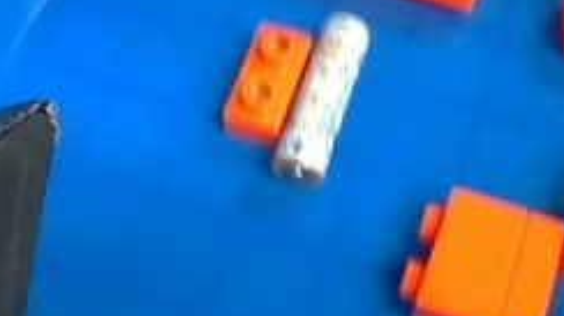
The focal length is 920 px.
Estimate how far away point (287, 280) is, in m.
0.21
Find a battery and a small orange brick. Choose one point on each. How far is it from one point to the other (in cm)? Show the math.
Battery: pixel (320, 95), depth: about 22.3 cm
Small orange brick: pixel (271, 81), depth: about 22.5 cm
Offset across the image: about 1.2 cm
Depth offset = 22.5 - 22.3 = 0.2 cm
Straight-line distance = sqrt(offset across the image^2 + depth offset^2) = sqrt(1.2^2 + 0.2^2) = 1.2 cm
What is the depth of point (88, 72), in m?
0.24
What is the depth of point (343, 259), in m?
0.21
